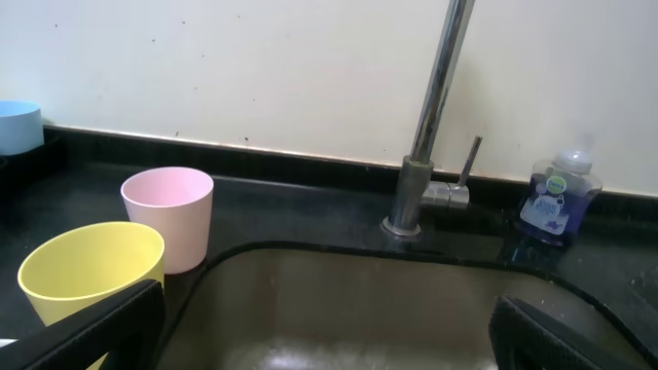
How far must I translate sideways so my jaws align with the pink cup @ [170, 215] in centimeters? Just the number. Count right as positive.
-14.4

What lateral offset do the fingertips have to make up to be aligned with the tap @ [432, 135] in centimeters? Just the number. Positive means right.
+10.4

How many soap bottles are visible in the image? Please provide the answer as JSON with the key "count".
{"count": 1}

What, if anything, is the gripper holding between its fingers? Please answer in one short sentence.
The gripper is not holding anything between its fingers.

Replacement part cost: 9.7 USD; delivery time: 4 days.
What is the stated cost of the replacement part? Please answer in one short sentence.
The replacement part costs 9.7 USD.

Along the tool's pointing axis, how far past the tip is the pink cup @ [170, 215] in centimeters? Just the number.
14.7

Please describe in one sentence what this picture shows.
The picture shows a sink set in a dark countertop with a metal tap, a purple soap bottle to the right, and yellow, pink and blue cups to the left, viewed between two dark gripper fingers.

Which one's closer to the fingers, the yellow cup @ [94, 278] or the blue soap bottle @ [557, 198]?
yellow cup

